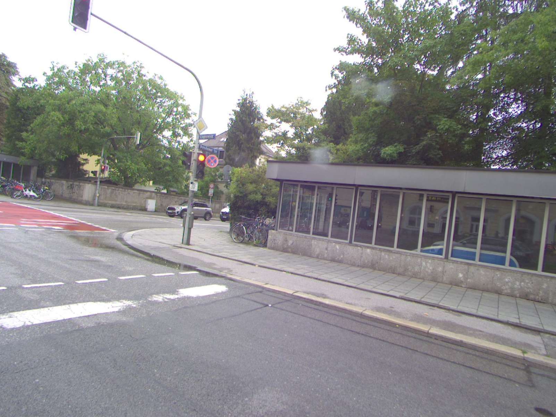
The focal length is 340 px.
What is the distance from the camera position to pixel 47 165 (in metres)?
33.7

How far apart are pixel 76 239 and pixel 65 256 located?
3.32 metres

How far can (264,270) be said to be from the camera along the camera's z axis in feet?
28.5

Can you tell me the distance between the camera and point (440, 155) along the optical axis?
10.6 metres

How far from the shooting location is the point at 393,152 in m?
11.4

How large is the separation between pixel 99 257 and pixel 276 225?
6018mm

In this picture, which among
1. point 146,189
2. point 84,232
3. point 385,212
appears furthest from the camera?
point 146,189

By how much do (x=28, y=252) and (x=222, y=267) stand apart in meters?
4.12

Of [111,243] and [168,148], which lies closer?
[111,243]

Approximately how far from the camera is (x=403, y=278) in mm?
9208

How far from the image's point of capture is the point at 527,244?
11274 millimetres

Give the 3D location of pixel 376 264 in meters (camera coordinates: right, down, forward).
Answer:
(2.97, 1.62, 10.17)

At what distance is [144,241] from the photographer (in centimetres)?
1160

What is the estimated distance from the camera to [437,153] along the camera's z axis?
10.6 m

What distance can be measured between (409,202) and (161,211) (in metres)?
26.5

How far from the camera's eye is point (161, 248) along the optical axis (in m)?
10.5

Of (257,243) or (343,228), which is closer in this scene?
(257,243)

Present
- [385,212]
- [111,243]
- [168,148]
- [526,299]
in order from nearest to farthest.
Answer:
[526,299] < [111,243] < [385,212] < [168,148]

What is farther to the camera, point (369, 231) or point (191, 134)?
point (191, 134)

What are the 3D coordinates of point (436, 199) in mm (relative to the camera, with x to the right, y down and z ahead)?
(6009, -308, 12710)

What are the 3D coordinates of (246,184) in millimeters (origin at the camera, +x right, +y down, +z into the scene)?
(-1724, -1289, 18949)

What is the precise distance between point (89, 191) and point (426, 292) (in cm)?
2805

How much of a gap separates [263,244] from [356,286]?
5.56m
